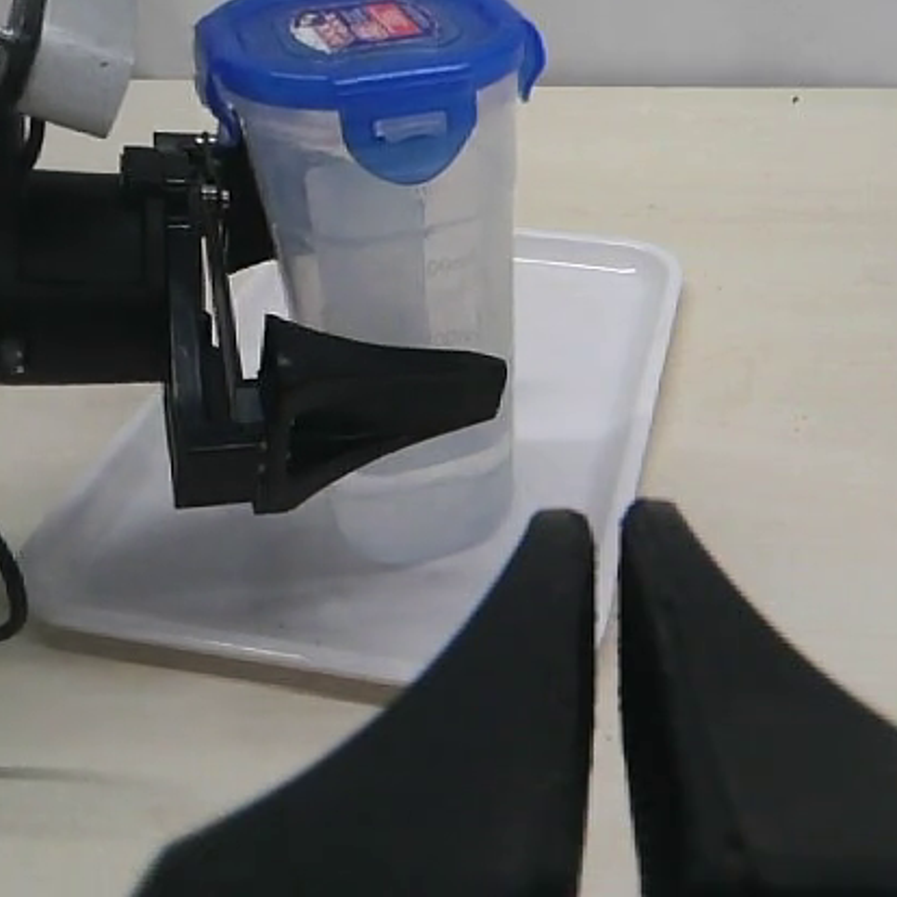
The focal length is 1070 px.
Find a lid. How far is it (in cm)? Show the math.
Position in the image: (388, 50)
Edge pixels: (196, 78), (536, 78)
Size in the image = 536 − 196 = 340 px
True size ≈ 8.5 cm
Distance from the camera = focal length × true size ÷ size in the image = 1070 × 8.5 ÷ 340 = 26.8 cm
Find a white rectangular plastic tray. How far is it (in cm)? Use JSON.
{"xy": [215, 581], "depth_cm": 35.9}
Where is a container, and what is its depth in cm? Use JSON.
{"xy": [371, 89], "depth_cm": 24.5}
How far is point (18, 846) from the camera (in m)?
0.285
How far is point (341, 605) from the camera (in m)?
0.351
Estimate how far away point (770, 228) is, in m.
0.553
